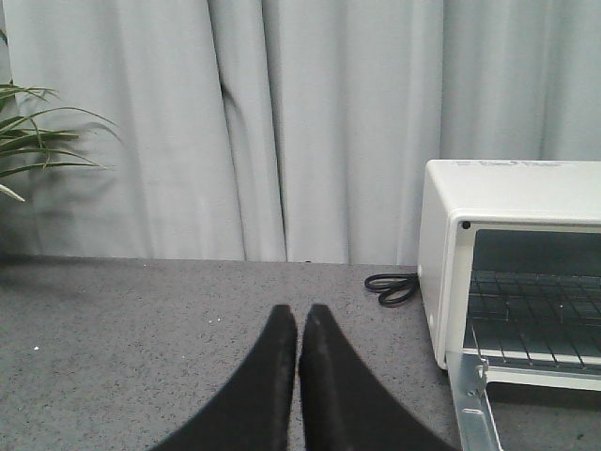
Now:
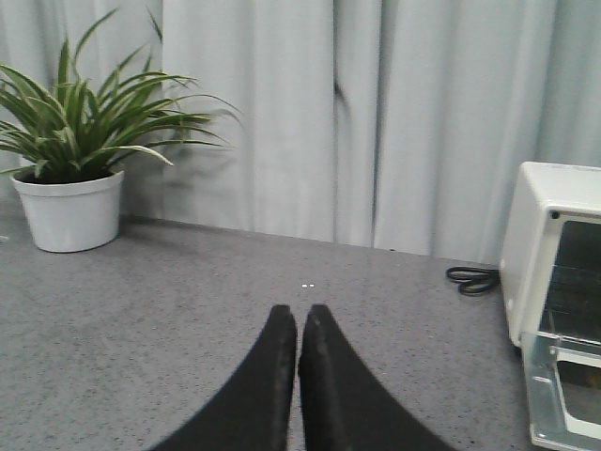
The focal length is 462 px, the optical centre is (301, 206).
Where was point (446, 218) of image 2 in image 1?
[360, 221]
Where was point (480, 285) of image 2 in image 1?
[400, 293]
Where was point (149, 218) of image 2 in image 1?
[25, 255]
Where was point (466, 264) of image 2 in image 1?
[384, 269]
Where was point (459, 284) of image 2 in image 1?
[379, 294]
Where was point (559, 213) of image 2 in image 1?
[469, 223]
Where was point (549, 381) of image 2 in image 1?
[481, 412]
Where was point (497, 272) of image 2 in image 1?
[416, 276]
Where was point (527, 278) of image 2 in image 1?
[445, 295]
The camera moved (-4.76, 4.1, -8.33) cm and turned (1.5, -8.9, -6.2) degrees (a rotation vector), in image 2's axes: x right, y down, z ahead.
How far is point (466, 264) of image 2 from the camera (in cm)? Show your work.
In image 1: (384, 269)
Lens distortion: small
Corrected for the turn = (384, 269) rotated by (-1.5, 8.9, 6.2) degrees = (453, 297)
Parallax in y = 297 - 264 = 33 px
Pixels from centre = 297 - 206 = 91 px
Depth = (focal length * move down - pixels from centre * move ahead) / parallax = (462 * 4.1 - 91 * (-8.33)) / 33 = (1894.2 - (-758.03)) / 33 = 2652.23 / 33 = 80.4 cm
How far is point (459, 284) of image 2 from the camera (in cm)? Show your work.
In image 1: (379, 294)
Lens distortion: small
Corrected for the turn = (379, 294) rotated by (-1.5, 8.9, 6.2) degrees = (445, 322)
Parallax in y = 322 - 284 = 38 px
Pixels from centre = 322 - 206 = 116 px
Depth = (focal length * move down - pixels from centre * move ahead) / parallax = (462 * 4.1 - 116 * (-8.33)) / 38 = (1894.2 - (-966.28)) / 38 = 2860.48 / 38 = 75.3 cm
